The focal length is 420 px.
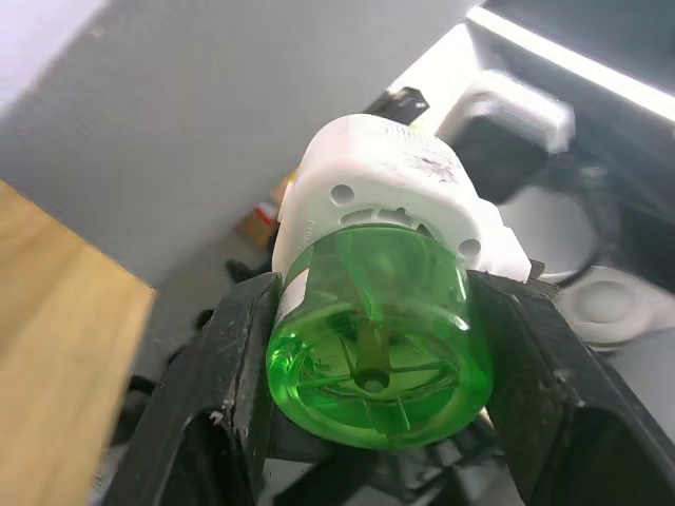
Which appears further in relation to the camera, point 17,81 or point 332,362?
point 17,81

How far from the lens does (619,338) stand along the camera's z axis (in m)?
0.253

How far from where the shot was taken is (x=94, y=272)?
49.3 centimetres

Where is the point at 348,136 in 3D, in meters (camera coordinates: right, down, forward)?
(0.002, -0.029, 0.107)

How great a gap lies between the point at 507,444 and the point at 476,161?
5.22 inches

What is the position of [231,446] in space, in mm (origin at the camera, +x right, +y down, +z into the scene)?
(-16, 28, 60)

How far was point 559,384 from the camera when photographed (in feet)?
0.198

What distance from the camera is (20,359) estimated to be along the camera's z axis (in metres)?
0.343

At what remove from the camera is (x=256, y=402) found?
2.77 inches

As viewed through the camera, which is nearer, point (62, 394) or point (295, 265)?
point (295, 265)

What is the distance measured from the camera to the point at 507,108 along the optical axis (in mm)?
170

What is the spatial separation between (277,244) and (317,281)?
0.033 metres

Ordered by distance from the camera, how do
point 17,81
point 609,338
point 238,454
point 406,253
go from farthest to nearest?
point 17,81, point 609,338, point 406,253, point 238,454

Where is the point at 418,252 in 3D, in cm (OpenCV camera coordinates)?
(1.6, 0.0, 8.6)

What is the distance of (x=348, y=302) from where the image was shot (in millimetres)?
74

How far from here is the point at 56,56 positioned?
56.5 cm

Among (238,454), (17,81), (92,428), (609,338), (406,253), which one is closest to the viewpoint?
(238,454)

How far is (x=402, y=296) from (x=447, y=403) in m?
0.025

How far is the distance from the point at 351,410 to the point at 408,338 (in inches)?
0.87

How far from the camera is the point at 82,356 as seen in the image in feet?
1.293

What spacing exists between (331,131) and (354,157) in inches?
0.83

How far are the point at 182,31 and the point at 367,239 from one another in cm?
64.6
